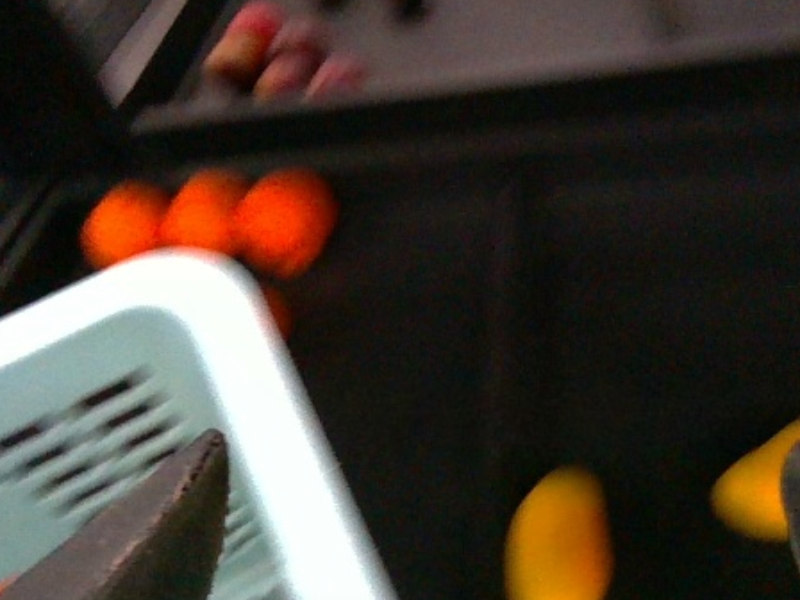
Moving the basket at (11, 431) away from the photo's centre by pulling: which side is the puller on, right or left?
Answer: left
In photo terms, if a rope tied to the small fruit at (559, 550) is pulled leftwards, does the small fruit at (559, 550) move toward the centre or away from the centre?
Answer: toward the centre
